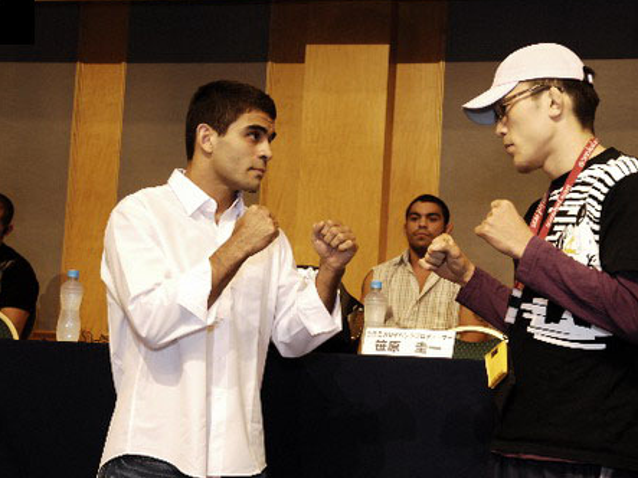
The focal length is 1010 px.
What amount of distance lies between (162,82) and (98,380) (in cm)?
390

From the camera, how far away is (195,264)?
2226 millimetres

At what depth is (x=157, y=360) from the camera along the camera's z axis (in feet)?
7.02

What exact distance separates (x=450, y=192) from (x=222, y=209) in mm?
3620

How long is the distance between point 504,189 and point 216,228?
3679 millimetres

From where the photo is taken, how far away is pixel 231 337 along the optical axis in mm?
2198

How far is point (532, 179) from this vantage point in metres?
5.72

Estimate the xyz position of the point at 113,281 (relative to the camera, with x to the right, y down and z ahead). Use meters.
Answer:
(-0.44, 0.09, 2.18)

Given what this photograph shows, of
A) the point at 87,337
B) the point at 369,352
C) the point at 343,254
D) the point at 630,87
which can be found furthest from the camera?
the point at 630,87

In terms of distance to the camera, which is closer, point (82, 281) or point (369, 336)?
point (369, 336)

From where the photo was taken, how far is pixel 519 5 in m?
5.81

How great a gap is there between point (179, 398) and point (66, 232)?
14.9 ft

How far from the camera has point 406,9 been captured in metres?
5.99

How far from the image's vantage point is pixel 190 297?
202 cm

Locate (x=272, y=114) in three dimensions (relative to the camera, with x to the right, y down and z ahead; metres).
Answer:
(-0.11, -0.31, 2.48)

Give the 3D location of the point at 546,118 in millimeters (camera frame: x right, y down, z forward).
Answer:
(454, -240, 1990)

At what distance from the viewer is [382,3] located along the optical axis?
19.3 feet

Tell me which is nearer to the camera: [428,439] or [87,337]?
[428,439]

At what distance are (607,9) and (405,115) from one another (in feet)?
4.27

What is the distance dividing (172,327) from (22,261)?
3.94 m

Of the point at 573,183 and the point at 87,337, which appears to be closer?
the point at 573,183

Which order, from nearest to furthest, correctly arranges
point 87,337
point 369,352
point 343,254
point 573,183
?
point 573,183, point 343,254, point 369,352, point 87,337

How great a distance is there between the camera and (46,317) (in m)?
6.38
